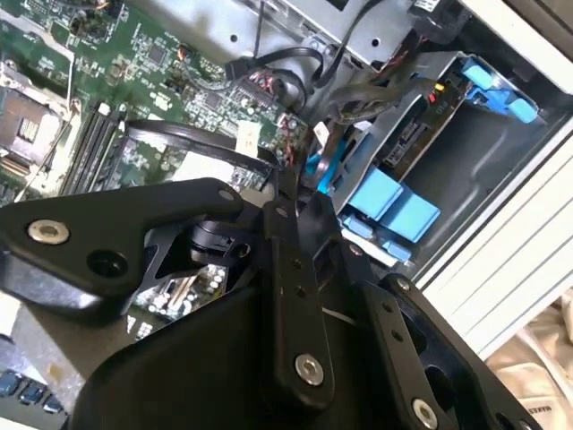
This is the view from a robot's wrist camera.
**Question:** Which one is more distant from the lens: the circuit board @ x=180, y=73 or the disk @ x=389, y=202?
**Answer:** the circuit board

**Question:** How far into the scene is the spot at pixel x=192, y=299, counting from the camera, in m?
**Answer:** 0.394 meters

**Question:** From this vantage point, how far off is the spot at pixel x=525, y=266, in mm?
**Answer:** 417 millimeters

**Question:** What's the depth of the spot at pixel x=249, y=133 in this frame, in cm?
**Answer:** 21.1 centimeters

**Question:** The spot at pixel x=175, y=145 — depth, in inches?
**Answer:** 7.6 inches

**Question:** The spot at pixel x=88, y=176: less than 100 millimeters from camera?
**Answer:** no

